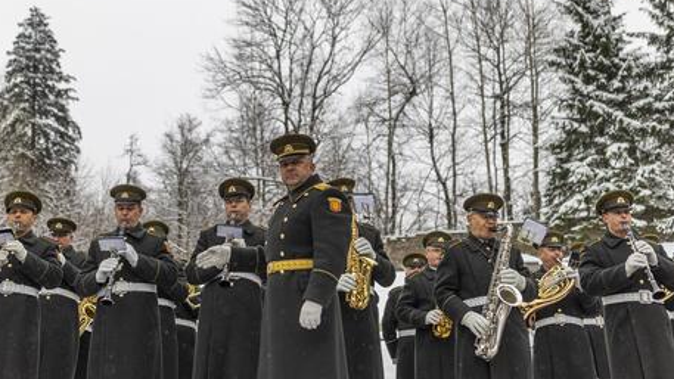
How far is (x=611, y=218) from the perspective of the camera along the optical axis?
24.6 ft

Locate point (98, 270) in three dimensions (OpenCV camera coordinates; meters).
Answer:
(-2.10, 0.71, 7.00)

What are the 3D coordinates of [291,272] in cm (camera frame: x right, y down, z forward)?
(-34, 60, 590)

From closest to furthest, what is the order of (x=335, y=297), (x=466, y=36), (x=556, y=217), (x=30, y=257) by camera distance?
(x=335, y=297) → (x=30, y=257) → (x=556, y=217) → (x=466, y=36)

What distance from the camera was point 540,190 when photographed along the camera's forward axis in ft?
97.8

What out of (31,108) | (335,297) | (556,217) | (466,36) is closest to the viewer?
(335,297)

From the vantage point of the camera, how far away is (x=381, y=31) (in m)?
35.1

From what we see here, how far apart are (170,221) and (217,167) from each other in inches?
170

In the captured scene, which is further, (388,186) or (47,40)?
(47,40)

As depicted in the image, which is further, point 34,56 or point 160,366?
point 34,56

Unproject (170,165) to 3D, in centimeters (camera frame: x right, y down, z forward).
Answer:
(-957, -135, 4574)

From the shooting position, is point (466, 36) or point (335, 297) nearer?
point (335, 297)

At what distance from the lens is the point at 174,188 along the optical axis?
4498 centimetres

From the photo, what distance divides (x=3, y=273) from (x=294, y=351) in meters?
3.35

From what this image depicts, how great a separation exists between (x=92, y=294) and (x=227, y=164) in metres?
29.9

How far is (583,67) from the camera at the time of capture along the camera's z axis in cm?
2797

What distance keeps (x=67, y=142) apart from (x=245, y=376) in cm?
3602

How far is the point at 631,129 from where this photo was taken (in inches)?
1051

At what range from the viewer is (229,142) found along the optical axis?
122 feet

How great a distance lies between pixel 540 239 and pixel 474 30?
26410 mm

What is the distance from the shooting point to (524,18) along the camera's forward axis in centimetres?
3147

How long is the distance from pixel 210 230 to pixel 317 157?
2655cm

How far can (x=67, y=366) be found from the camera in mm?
8354
